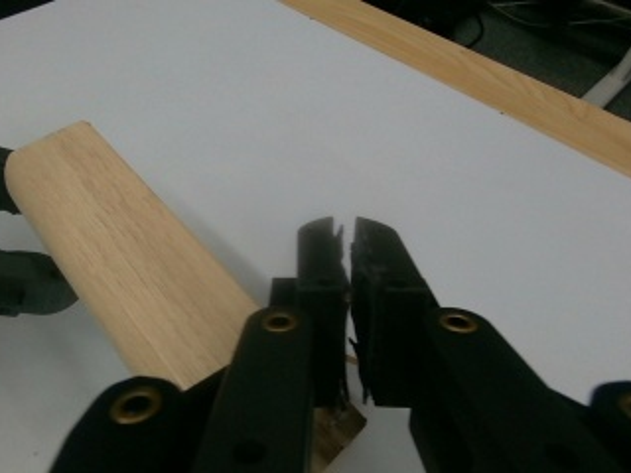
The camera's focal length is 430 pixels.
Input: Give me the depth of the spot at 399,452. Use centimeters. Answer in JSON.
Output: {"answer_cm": 19.0}
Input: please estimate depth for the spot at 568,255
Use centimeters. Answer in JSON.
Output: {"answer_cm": 25.8}
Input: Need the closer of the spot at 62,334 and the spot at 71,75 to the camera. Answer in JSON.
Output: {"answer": "spot at 62,334"}
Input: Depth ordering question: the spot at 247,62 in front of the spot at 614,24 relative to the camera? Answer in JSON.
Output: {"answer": true}
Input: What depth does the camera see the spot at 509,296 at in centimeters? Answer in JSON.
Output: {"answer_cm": 24.0}
